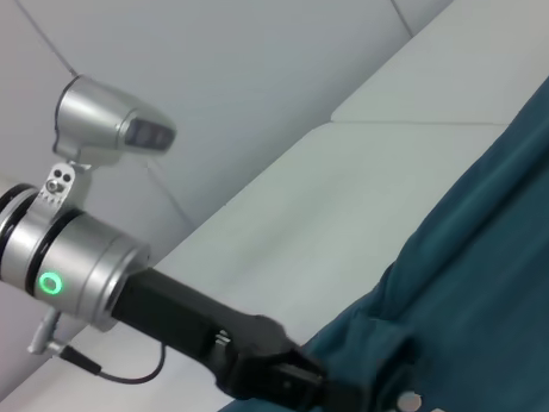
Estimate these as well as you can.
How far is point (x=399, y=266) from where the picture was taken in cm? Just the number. 50.4
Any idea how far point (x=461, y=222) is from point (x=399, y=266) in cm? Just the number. 5.6
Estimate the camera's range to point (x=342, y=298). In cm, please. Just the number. 55.4
